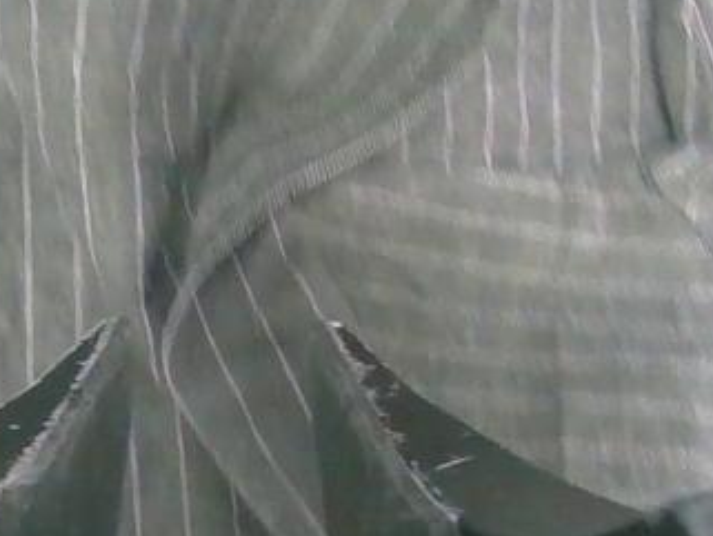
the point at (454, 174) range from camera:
22.7 cm.
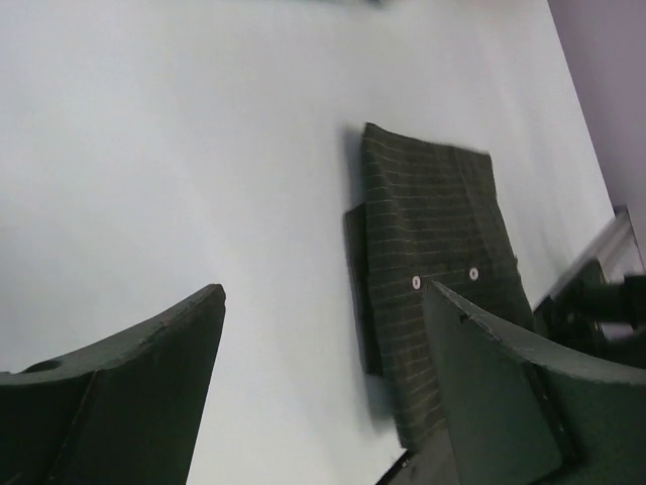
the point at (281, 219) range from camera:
31.9 cm.
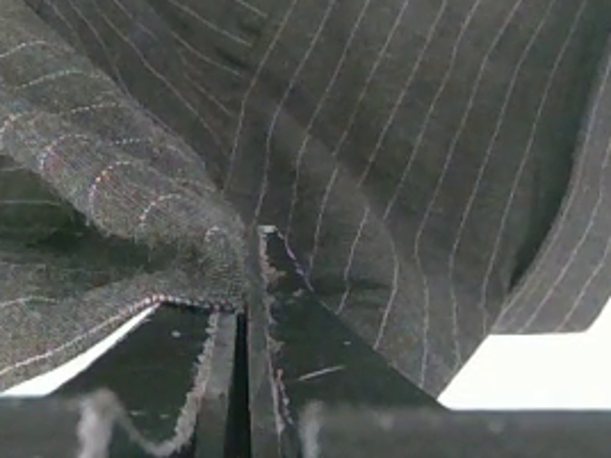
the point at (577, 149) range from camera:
28.5 cm.
